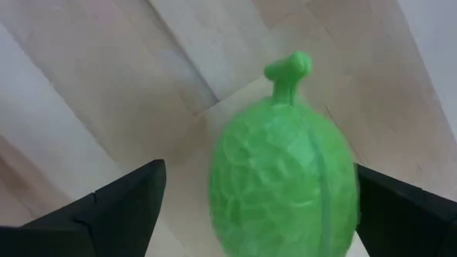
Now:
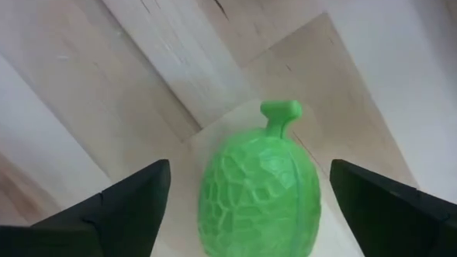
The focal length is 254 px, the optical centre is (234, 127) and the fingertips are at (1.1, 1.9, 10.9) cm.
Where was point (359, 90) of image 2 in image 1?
[410, 59]
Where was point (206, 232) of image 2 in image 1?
[216, 226]
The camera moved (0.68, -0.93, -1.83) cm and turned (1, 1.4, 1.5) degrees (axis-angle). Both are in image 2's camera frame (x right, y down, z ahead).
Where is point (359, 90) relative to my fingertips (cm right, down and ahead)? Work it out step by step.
Match in image 1: (410, 59)
Lens distortion: small
Without the rotation = (410, 59) rotated by (-1, -1.4, -1.5) degrees = (398, 60)
Shift in x = 398 − 359 = 39 px
Pixels from centre = 398 − 234 = 164 px
Depth = (focal length × move right − pixels from centre × move ahead) / shift = (254 × 0.68 − 164 × (-1.83)) / 39 = (172.72 − (-300.12)) / 39 = 472.84 / 39 = 12.1 cm
Right of the camera = (x − centre x) × depth / focal length = (359 − 234) × 12.1 / 254 = 6.0 cm
Down from the camera = (y − centre y) × depth / focal length = (90 − 127) × 12.1 / 254 = -1.8 cm
From the fingertips = (right, down, depth) − fingertips = (6.0, -1.8, 12.1) − (1.1, 1.9, 10.9) = (4.9, -3.7, 1.2) cm
Would closing now pinch that exact spot? no
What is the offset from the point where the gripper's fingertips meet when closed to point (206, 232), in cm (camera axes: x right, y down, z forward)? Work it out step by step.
Match in image 1: (216, 226)
Lens distortion: small
Without the rotation = (216, 226) rotated by (-1, -1.4, -1.5) degrees = (212, 232)
Shift in x = 212 − 206 = 6 px, too small to triangulate
Depth by eye ≈ 9.1 cm
Right of the camera = (x − centre x) × depth / focal length = (206 − 234) × 9.1 / 254 = -1.0 cm
Down from the camera = (y − centre y) × depth / focal length = (232 − 127) × 9.1 / 254 = 3.8 cm
From the fingertips = (right, down, depth) − fingertips = (-1.0, 3.8, 9.1) − (1.1, 1.9, 10.9) = (-2.1, 1.9, -1.8) cm
Would closing now pinch that exact spot? maybe
